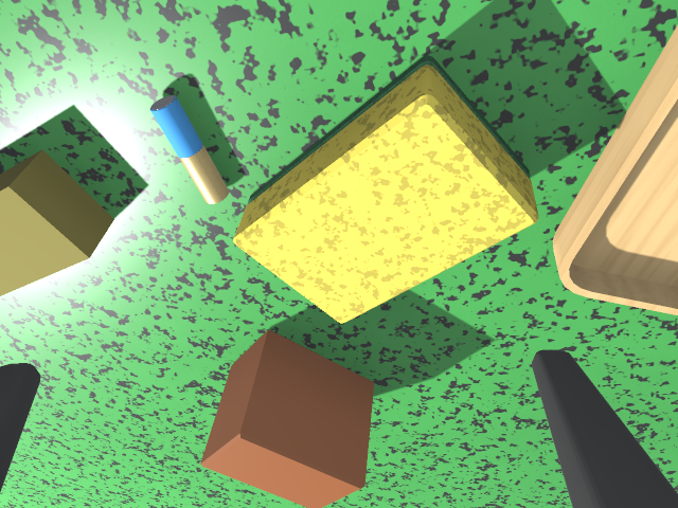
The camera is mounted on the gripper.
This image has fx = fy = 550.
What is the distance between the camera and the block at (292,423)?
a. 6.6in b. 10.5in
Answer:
b
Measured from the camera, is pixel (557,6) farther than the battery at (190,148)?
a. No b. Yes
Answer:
a
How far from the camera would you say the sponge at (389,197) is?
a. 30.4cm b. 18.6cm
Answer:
b
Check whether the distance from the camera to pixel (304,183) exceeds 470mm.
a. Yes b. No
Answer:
b
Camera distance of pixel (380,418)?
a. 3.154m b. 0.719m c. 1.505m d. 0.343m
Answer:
d
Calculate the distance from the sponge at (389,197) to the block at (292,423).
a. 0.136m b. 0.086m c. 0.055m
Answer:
a
